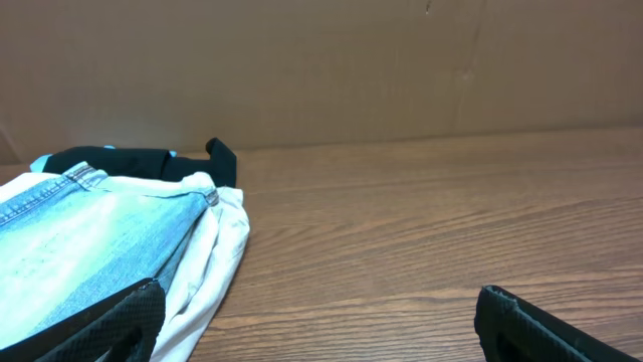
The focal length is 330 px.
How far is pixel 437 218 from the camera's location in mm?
420

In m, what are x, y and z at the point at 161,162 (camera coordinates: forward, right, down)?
(0.479, -0.239, -0.029)

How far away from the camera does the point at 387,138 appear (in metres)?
0.645

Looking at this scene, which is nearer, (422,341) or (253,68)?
(422,341)

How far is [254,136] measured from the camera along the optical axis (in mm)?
606

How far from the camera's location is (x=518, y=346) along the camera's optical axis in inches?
3.02

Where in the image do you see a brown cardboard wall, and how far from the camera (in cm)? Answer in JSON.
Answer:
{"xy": [351, 60], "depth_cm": 55.0}

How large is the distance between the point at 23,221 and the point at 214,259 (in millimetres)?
200

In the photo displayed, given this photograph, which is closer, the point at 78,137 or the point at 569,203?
the point at 569,203

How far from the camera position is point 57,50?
48.5cm

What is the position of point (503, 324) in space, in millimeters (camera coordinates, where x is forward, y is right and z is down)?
(82, 46, 36)

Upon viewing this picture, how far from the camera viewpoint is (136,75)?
520 mm

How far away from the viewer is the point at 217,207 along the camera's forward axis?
39.8 centimetres

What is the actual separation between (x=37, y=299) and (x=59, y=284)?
1.7 cm

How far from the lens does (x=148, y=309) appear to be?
87mm

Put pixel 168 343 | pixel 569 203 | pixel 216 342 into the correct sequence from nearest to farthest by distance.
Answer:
pixel 168 343, pixel 216 342, pixel 569 203

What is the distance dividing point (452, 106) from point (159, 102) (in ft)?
1.746

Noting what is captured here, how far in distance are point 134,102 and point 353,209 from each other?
1.340 feet
